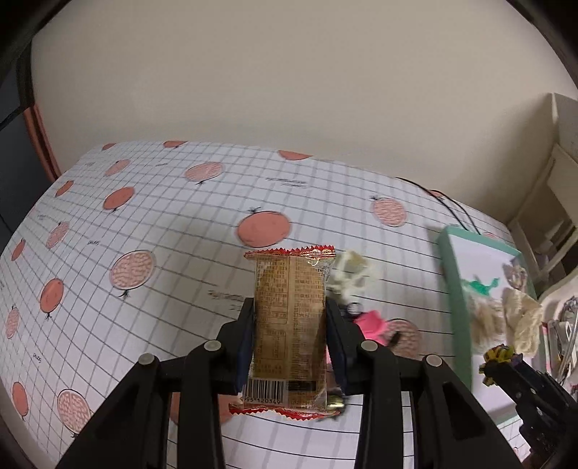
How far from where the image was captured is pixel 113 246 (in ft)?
0.817

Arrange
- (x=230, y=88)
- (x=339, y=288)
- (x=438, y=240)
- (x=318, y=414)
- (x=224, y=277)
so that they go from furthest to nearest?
(x=230, y=88) > (x=438, y=240) > (x=224, y=277) > (x=339, y=288) > (x=318, y=414)

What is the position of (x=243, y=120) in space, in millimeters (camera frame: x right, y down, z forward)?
(-102, -291, 439)

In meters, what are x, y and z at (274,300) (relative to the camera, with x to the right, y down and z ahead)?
(-0.007, 0.026, 0.107)

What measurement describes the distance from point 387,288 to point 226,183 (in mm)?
283

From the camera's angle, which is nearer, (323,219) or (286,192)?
(323,219)

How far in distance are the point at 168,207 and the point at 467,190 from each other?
644 millimetres

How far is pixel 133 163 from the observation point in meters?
0.387

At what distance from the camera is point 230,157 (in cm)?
39.3

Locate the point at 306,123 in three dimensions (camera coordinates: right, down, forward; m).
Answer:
(0.039, -0.267, 0.419)

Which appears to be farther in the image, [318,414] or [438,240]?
[438,240]

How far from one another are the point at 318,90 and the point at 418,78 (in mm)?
207

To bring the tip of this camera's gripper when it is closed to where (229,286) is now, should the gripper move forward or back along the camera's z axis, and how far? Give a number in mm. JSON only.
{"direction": "forward", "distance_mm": 100}

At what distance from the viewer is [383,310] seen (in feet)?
0.734

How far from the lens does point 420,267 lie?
0.263m

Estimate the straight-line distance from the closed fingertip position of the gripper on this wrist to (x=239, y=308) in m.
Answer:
0.102

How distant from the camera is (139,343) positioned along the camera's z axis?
0.178m

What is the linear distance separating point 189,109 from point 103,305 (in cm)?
48.0

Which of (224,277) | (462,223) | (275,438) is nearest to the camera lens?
(275,438)

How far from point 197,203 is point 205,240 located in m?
0.078

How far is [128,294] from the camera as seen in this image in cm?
21.0

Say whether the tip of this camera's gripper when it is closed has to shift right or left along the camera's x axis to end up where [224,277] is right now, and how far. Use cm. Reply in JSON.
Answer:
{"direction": "left", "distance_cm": 7.0}

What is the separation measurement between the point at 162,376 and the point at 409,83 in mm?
512

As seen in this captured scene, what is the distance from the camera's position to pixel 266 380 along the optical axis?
0.286 ft

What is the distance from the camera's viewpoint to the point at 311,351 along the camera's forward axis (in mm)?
96

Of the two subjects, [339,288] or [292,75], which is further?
[292,75]

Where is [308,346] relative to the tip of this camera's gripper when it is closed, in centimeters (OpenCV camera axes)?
(1.0, 1.1, -3.3)
